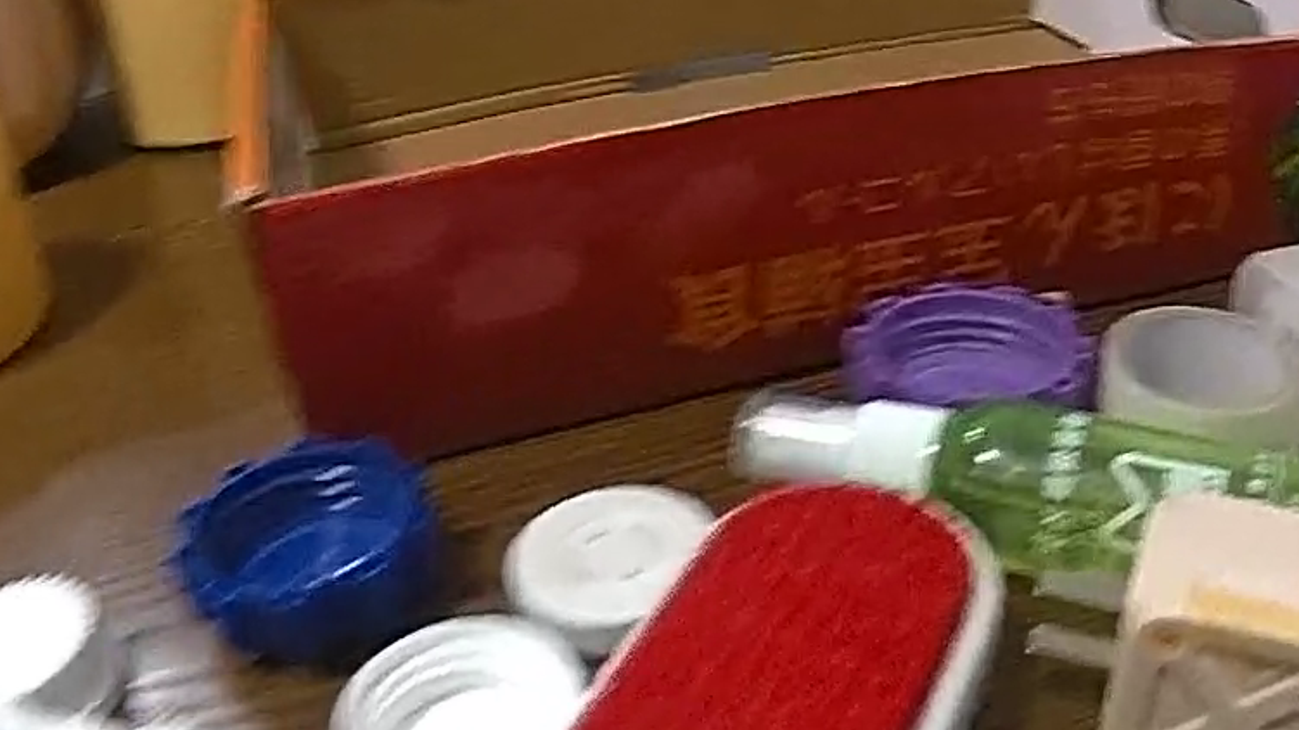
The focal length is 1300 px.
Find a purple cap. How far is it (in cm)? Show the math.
Pixel: (972, 336)
Opposite edges: (841, 343), (1097, 346)
Size in pixels = √((1097 − 841)² + (346 − 343)²) = 256 px
Physical size ≈ 5.7 cm
Distance = focal length × physical size ÷ size in pixels = 1300 × 5.7 ÷ 256 = 28.9 cm
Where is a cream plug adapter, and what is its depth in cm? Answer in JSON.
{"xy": [1251, 696], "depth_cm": 18.0}
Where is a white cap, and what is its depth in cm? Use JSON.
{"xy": [452, 708], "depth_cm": 21.5}
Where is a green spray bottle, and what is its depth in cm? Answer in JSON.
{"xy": [1064, 467], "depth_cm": 22.5}
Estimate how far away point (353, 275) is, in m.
0.265
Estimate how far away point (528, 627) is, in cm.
24.8
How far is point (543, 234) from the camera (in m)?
0.271
